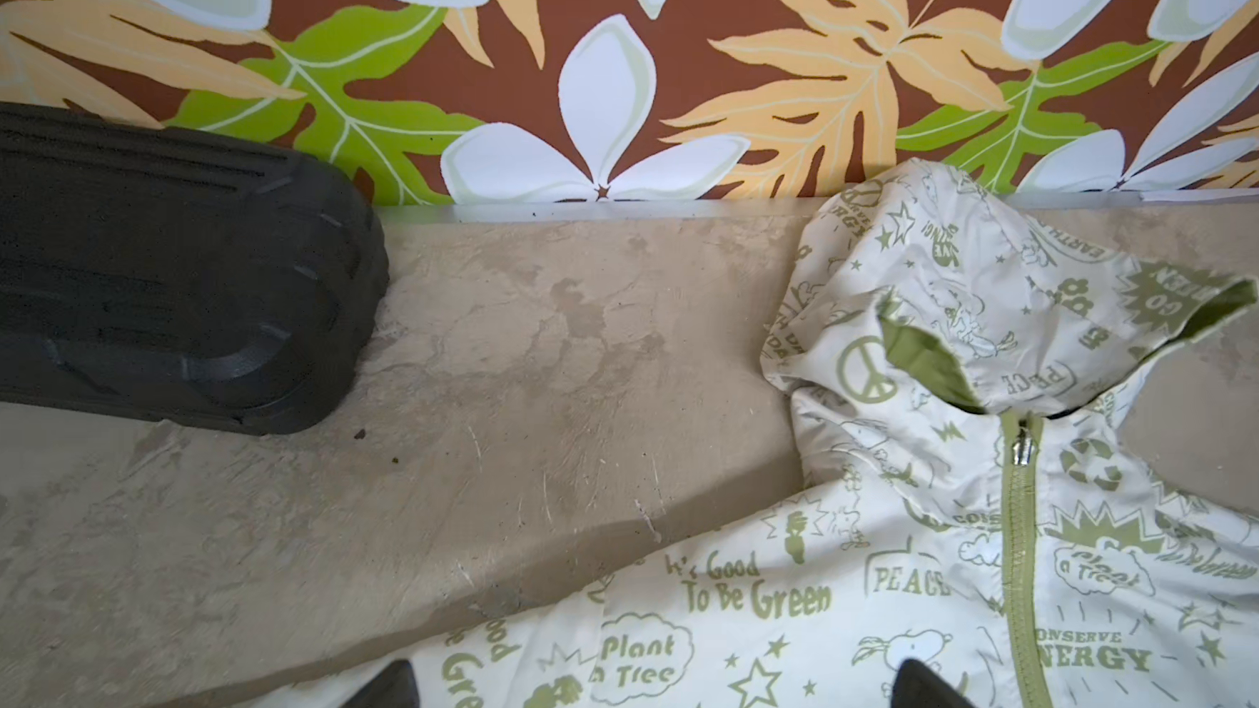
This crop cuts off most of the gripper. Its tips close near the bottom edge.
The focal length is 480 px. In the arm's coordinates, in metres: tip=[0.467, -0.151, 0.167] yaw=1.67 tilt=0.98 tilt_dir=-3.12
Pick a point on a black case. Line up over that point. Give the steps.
Black case: pixel (180, 258)
Spot straight below the gripper: (620, 696)
Offset right in the image ~ -0.211 m
Offset up in the image ~ 0.167 m
Image right, in the arm's axes = (cos(yaw), sin(yaw)) = (cos(1.67), sin(1.67)) = (-0.099, 0.995)
Image up, in the arm's axes = (-sin(yaw), cos(yaw)) = (-0.995, -0.099)
Move = offset right * image right + offset up * image up = -0.211 * (-0.099, 0.995) + 0.167 * (-0.995, -0.099) = (-0.145, -0.226) m
New position = tip + move = (0.467, -0.151) + (-0.145, -0.226) = (0.322, -0.377) m
Length of the move = sqrt((-0.145)**2 + (-0.226)**2) = 0.269 m
Lined up to begin with (within 0.02 m)? 0.269 >= 0.02, so no
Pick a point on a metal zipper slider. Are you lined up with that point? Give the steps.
Metal zipper slider: pixel (1022, 451)
Spot straight below the gripper: (620, 696)
Offset right in the image ~ 0.230 m
Offset up in the image ~ 0.117 m
Image right, in the arm's axes = (cos(yaw), sin(yaw)) = (cos(1.67), sin(1.67)) = (-0.099, 0.995)
Image up, in the arm's axes = (-sin(yaw), cos(yaw)) = (-0.995, -0.099)
Move = offset right * image right + offset up * image up = 0.230 * (-0.099, 0.995) + 0.117 * (-0.995, -0.099) = (-0.139, 0.217) m
New position = tip + move = (0.467, -0.151) + (-0.139, 0.217) = (0.328, 0.066) m
Length of the move = sqrt((-0.139)**2 + 0.217**2) = 0.258 m
Lined up (within 0.02 m)? 0.258 >= 0.02, so no
